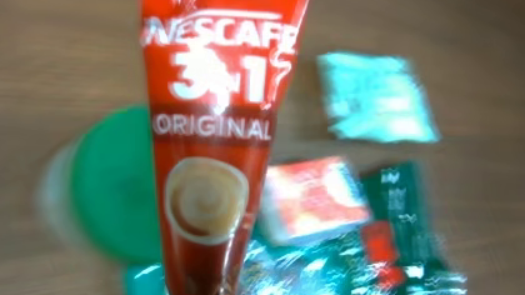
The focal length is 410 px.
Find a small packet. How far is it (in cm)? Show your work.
Position in the image: (375, 98)
Edges: (378, 56), (378, 141)
Size in pixels = 141 − 56 = 85 px
True size ≈ 7.7 cm
Depth = focal length × true size ÷ size in pixels = 410 × 7.7 ÷ 85 = 37.1 cm
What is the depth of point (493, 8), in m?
0.535
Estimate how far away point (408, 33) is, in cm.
42.4
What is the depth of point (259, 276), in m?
0.272
